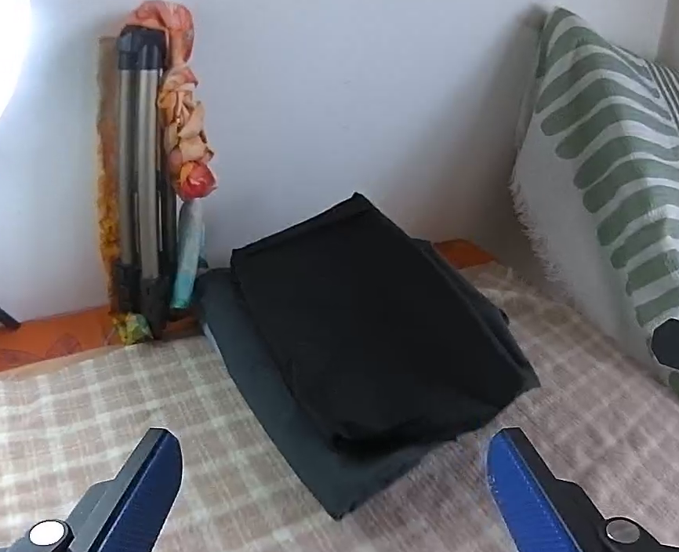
Prompt: Locate a green-striped pillow and estimate the distance from the camera (millimetres).
Response: column 636, row 176, 540 millimetres

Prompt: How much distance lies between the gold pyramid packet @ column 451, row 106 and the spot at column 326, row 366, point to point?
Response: Not found

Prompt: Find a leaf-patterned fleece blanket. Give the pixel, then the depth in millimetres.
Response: No leaf-patterned fleece blanket in this image

Prompt: Which is nearer to us in this shot, the spot at column 53, row 313 or the spot at column 568, row 147?
Response: The spot at column 53, row 313

Prompt: What's the z-distance of the spot at column 588, row 3 from the camera?
Response: About 630 millimetres

